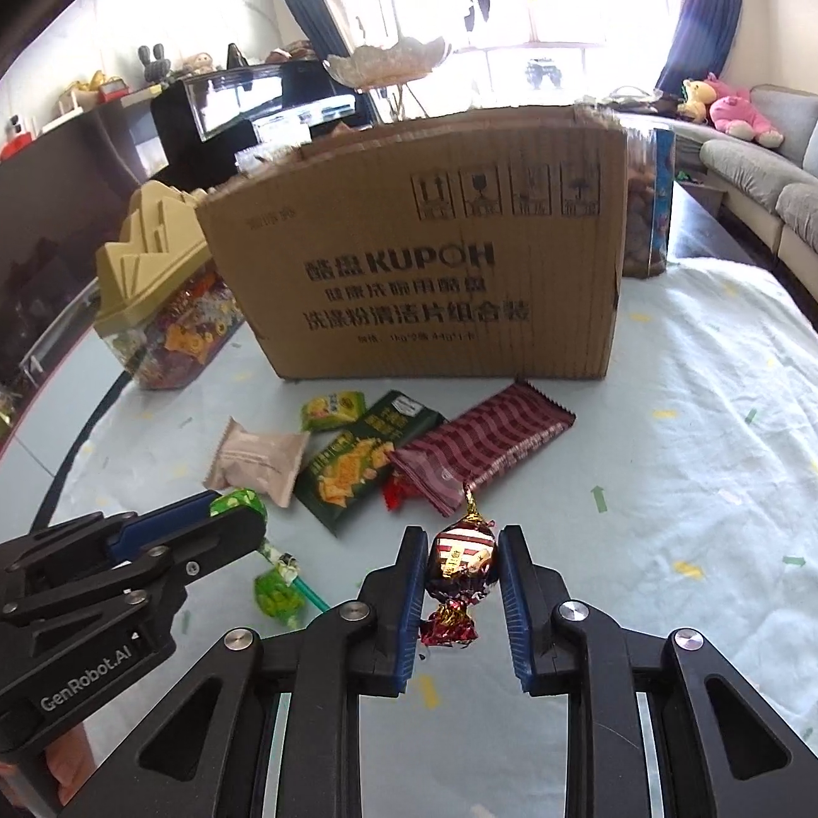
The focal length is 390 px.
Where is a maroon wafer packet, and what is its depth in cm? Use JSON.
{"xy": [504, 429], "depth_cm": 19.9}
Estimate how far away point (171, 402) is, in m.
0.29
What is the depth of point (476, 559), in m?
0.10
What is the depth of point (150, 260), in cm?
23.7
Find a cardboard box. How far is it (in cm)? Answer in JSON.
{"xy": [461, 244], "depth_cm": 16.9}
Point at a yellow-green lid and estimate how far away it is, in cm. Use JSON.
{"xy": [160, 246], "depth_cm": 24.8}
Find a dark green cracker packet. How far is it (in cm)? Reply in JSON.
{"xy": [353, 466], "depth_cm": 19.5}
